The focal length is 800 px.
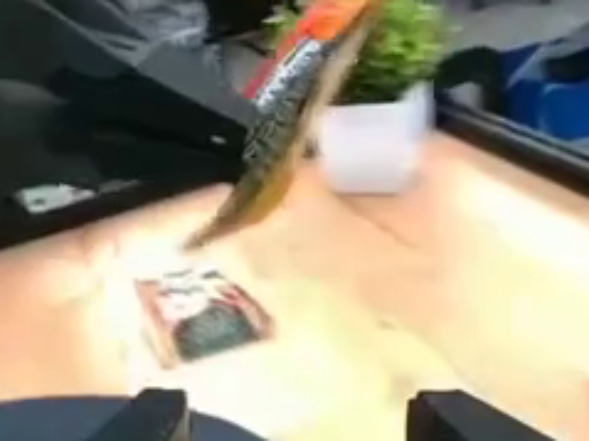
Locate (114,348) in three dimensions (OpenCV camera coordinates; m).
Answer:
(-0.102, 0.072, 0.436)

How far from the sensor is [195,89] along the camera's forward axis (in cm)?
17.4

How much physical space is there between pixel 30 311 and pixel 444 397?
0.440 m

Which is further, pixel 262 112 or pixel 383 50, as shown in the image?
pixel 383 50

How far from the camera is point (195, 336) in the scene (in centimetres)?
42.4

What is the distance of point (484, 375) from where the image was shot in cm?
36.6

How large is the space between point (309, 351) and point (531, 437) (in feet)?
1.070

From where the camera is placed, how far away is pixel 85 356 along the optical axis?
43.3cm

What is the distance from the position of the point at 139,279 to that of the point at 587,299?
0.805 ft

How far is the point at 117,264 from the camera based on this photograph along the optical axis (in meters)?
0.530

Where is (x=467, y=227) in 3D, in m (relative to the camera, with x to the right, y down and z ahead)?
(0.104, 0.005, 0.499)

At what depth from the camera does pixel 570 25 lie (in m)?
3.517

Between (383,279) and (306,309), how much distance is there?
49 millimetres

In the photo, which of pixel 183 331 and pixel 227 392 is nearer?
pixel 227 392

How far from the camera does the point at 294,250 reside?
0.509m

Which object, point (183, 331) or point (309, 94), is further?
point (183, 331)

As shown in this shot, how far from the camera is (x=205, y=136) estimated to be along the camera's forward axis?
0.571 feet

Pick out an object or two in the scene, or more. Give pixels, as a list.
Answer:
- potted plant (378, 57)
